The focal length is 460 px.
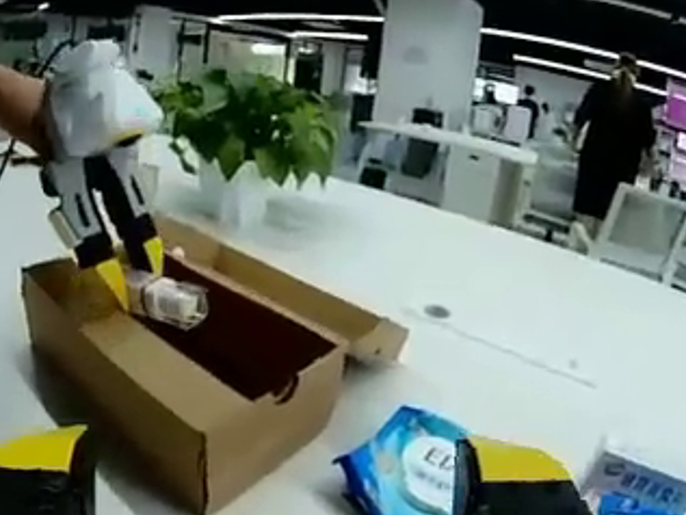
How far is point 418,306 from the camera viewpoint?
66.3 centimetres

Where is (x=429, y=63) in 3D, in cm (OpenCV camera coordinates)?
(118.2, -245.7, 547.6)

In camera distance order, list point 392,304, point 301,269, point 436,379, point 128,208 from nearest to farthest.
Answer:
point 128,208 → point 436,379 → point 392,304 → point 301,269

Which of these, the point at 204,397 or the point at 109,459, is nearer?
the point at 109,459

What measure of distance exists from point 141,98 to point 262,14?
559.4 centimetres

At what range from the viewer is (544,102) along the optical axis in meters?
5.50

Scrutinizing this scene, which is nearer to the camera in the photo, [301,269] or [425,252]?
[301,269]

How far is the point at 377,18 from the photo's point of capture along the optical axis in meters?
5.28

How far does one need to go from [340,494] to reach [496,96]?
6.22 metres

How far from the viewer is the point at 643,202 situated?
172.0 centimetres

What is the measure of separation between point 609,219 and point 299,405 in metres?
1.97

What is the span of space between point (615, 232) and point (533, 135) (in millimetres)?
4134

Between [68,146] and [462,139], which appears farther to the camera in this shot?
[462,139]

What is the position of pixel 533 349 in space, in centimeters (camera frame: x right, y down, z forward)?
(26.4, 12.7, 58.5)

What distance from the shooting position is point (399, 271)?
774mm

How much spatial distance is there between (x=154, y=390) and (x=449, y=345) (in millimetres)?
358

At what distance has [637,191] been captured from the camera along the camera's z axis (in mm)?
1710

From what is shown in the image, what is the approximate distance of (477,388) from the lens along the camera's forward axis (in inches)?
19.28

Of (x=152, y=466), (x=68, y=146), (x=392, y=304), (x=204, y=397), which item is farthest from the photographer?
(x=392, y=304)

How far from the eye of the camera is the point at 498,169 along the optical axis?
314.3 cm

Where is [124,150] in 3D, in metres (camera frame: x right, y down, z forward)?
(-0.171, -0.084, 0.324)

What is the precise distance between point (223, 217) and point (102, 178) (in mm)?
545

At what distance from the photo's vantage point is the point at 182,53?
511.1 cm
